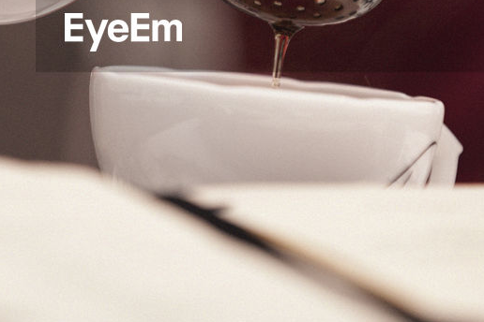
Measure the straight-line distance from the white teacup near [264, 131] to the cup rim near [257, 84]. Tell me briefly. Answer: Around 6.9 cm, point to point.
Which one is less deep in the scene, the cup rim or the white teacup? Answer in a sentence. Answer: The white teacup is closer to the camera.
Work out how long the cup rim is. Tell me briefly. Answer: close to 10.0 cm
How long is the white teacup, measured along its longest visible side? Answer in a sentence. Answer: I make the white teacup about 8.8 cm.
